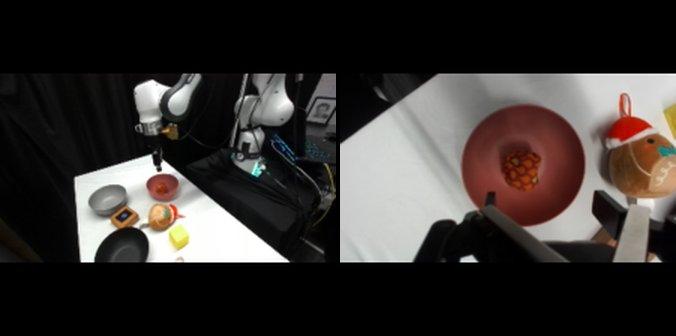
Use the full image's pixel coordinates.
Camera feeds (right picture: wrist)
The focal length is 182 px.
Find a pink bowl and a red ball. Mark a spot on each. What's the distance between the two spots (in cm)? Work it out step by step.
Pink bowl: pixel (486, 153), depth ~ 29.9 cm
Red ball: pixel (522, 170), depth ~ 26.6 cm
Gap in the image plane ~ 6.3 cm
Depth gap = 29.9 - 26.6 = 3.3 cm
Straight-line distance = sqrt(gap in the image plane**2 + depth gap**2) = sqrt(6.3**2 + 3.3**2) = 7.1 cm
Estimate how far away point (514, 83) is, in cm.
28.5
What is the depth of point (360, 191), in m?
0.314
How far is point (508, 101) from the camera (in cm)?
29.1
